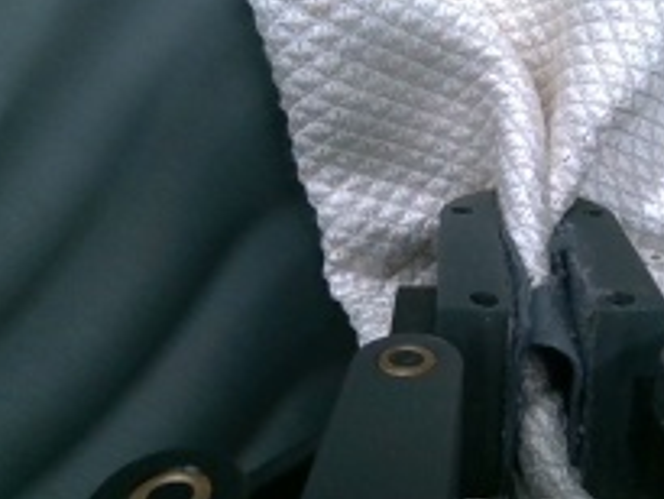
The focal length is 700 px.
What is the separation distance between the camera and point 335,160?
0.120 meters

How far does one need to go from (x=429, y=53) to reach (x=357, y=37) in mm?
11

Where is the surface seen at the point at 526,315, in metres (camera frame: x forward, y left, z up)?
(0.088, -0.025, -0.009)

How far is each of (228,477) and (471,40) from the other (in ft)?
0.233

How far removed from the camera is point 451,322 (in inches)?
3.12

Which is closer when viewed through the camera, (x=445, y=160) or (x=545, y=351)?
(x=545, y=351)

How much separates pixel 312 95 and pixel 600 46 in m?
0.045

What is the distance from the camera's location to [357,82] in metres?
0.111

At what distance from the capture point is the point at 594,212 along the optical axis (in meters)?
0.097

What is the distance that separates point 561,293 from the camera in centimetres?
9.0

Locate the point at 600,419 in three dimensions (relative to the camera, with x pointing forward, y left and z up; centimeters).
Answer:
(7.6, -3.0, -1.9)

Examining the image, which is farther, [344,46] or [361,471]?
[344,46]

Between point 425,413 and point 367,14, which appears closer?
point 425,413

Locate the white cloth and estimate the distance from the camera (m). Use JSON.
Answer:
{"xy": [584, 40], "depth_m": 0.100}

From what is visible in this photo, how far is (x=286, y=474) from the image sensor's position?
0.224 feet

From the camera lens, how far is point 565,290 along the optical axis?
3.52 inches

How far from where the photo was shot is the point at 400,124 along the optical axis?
0.376 ft

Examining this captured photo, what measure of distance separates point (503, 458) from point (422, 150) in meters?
0.054
